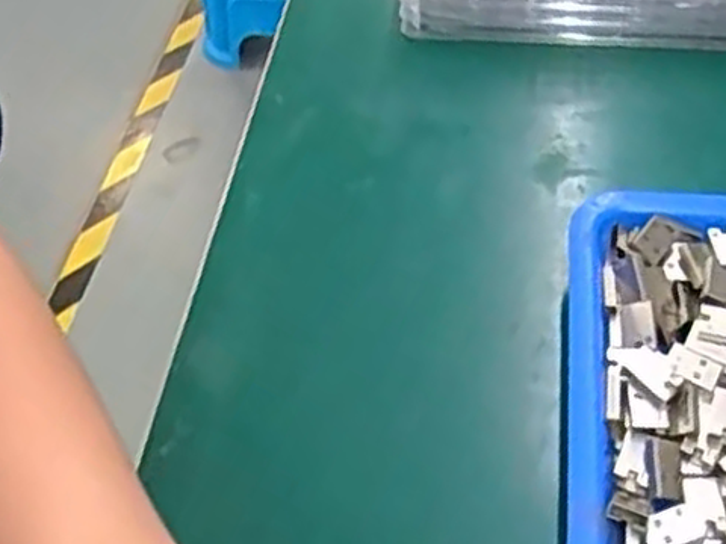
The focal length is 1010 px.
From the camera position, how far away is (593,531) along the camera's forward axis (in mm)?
306

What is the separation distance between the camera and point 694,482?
32.7cm

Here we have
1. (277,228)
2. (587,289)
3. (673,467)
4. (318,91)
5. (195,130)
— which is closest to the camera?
(673,467)

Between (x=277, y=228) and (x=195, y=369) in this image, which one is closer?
(x=195, y=369)

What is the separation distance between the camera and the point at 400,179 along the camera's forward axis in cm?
44.0

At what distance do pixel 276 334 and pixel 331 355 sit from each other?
0.023 meters

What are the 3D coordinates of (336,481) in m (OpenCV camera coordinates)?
(-0.008, 0.069, 0.355)

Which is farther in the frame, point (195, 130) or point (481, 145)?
point (195, 130)

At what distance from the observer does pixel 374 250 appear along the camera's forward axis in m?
0.415

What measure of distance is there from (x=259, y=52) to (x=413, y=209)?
4.161 feet

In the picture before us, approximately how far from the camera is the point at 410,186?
17.22 inches

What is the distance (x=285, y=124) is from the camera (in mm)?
460

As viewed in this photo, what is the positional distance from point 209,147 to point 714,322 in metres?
1.340

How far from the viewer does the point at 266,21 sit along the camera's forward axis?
5.210 feet

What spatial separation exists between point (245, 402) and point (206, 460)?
0.078 feet

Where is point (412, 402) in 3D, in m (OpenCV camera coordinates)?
(0.018, 0.046, 0.371)

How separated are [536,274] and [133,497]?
0.572ft

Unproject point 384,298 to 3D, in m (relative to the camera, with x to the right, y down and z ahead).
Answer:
(0.009, 0.010, 0.399)

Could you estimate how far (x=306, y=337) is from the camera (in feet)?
1.274

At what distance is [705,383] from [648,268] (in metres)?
0.047

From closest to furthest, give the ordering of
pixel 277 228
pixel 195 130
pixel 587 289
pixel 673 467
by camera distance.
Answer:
pixel 673 467 < pixel 587 289 < pixel 277 228 < pixel 195 130

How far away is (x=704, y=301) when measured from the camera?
35.6 cm

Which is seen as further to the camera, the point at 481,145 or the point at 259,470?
the point at 481,145
